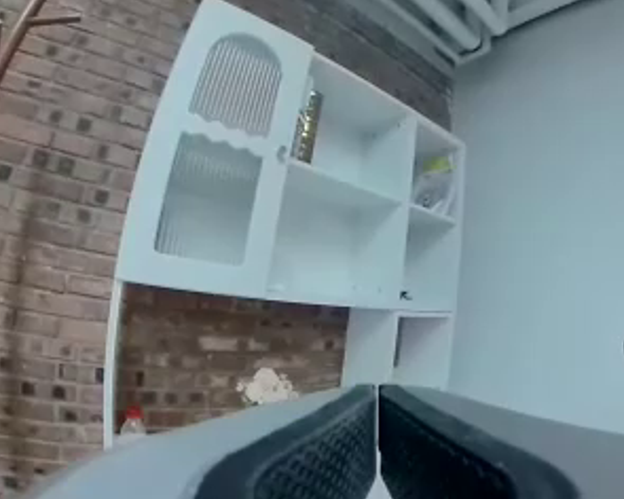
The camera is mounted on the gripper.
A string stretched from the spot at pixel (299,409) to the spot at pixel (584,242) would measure one hundred thirty-four centimetres.
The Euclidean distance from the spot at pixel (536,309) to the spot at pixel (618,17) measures one hundred forty-two centimetres.
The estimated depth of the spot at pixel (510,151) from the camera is one hundred twenty-six centimetres.
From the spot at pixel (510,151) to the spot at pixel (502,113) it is twenty-three centimetres.
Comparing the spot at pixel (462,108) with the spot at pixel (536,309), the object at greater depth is the spot at pixel (462,108).
